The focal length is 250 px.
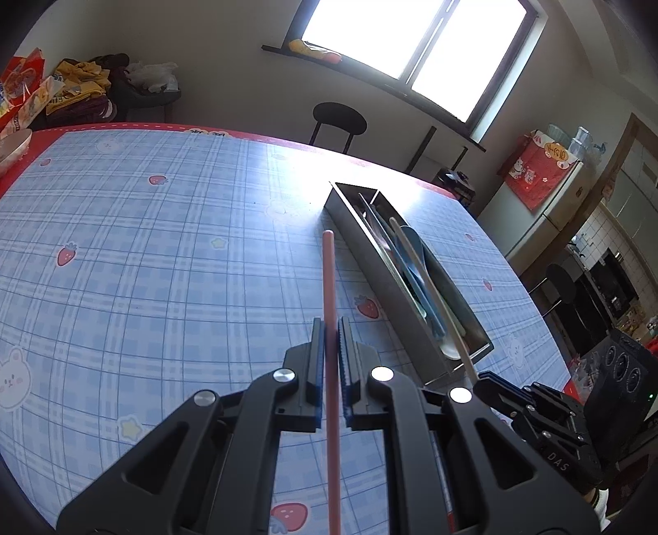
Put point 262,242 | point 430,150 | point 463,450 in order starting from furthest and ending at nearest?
1. point 430,150
2. point 262,242
3. point 463,450

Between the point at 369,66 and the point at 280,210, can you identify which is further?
the point at 369,66

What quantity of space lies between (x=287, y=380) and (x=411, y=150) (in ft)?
5.194

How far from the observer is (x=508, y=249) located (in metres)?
1.510

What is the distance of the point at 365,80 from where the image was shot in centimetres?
99.6

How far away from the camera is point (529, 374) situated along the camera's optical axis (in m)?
0.283

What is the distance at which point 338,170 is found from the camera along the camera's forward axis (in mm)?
478

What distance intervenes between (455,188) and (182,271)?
4.539 feet

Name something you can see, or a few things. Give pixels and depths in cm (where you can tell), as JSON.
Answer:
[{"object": "checked tablecloth", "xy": [165, 247], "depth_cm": 20.8}, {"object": "pink chopstick", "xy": [329, 288]}]

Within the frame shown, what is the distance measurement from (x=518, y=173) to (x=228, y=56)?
195.9 centimetres

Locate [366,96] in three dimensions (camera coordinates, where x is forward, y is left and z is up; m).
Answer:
(1.068, -0.188, 0.850)

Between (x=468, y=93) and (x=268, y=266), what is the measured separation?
1.844 m

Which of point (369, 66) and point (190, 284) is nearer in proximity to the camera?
point (190, 284)

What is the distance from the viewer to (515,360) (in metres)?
0.291

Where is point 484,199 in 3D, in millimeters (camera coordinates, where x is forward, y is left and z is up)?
(1808, -1316, 550)

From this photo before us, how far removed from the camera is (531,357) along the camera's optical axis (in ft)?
1.032

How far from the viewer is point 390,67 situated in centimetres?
107.0

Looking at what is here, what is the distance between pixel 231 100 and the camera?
91.4 cm
